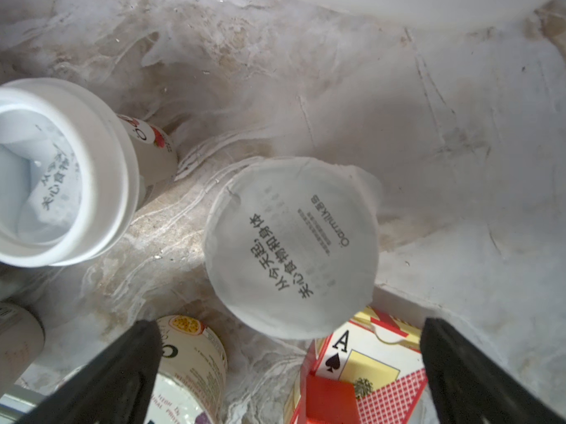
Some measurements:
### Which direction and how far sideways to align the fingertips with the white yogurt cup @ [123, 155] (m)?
Close to 0.068 m left.

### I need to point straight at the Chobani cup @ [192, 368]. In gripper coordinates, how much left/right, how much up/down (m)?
Shift 0.056 m left and 0.069 m down.

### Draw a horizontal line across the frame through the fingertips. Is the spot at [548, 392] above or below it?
The spot at [548, 392] appears below the fingertips in the frame.

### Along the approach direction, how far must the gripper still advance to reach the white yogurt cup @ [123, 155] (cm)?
3.9 cm forward.

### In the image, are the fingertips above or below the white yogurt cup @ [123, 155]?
The fingertips appear below the white yogurt cup @ [123, 155] in the image.

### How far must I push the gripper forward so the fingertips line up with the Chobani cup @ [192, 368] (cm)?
Looks like 3.0 cm.

